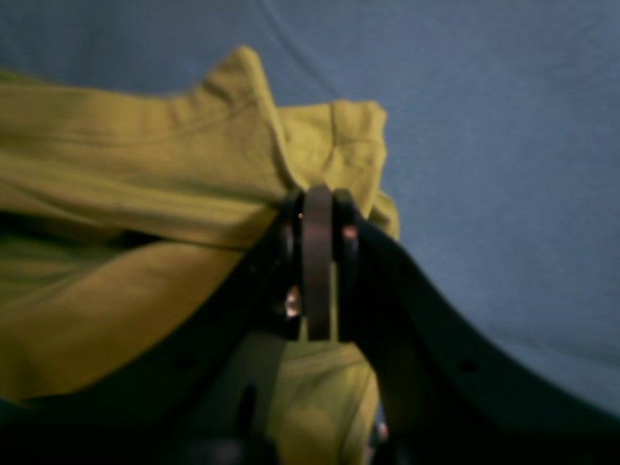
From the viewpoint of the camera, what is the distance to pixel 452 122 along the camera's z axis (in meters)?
0.168

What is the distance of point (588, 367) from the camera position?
151mm

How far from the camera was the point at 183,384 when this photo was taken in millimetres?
54

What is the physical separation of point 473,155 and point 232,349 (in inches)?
5.89

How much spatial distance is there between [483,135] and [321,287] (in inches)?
4.86

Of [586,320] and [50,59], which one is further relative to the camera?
[50,59]

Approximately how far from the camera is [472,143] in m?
0.166

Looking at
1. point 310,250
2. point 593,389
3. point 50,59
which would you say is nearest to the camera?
point 310,250

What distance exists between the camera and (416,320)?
0.214 feet

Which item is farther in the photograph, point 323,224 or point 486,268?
point 486,268

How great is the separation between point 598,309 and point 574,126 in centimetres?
8.5

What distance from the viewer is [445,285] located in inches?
6.43

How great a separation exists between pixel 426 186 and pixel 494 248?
42 mm

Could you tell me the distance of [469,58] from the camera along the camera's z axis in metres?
0.170

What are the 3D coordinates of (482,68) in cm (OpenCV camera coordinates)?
(8.4, -8.0, 16.8)

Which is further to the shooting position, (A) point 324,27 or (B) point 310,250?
(A) point 324,27

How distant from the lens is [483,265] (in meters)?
0.161

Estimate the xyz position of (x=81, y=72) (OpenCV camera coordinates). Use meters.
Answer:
(-0.128, -0.090, 0.204)

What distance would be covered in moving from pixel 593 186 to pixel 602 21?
0.267ft

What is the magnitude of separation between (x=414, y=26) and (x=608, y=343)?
17.5 centimetres

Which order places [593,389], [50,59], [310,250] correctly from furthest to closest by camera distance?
[50,59]
[593,389]
[310,250]

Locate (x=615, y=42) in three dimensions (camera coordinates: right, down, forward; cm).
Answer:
(14.6, -9.1, 15.9)

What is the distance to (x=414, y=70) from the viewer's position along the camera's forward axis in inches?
6.82
